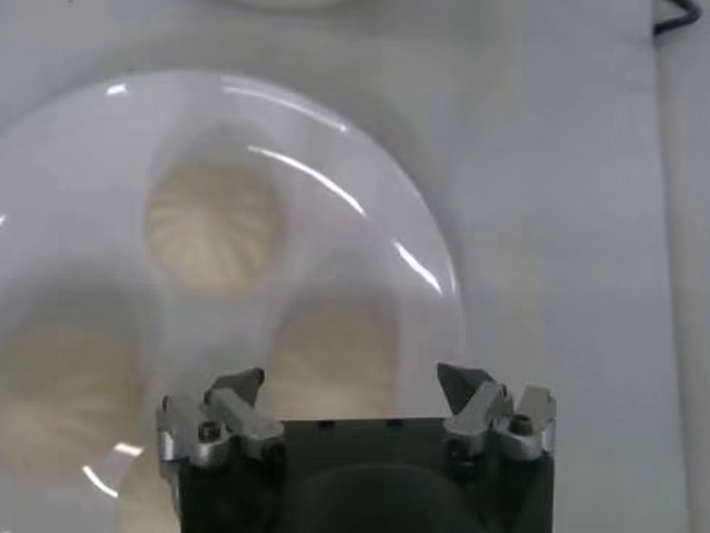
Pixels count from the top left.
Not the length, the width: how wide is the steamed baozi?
7.6 cm.
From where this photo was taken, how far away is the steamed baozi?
26.6 cm.
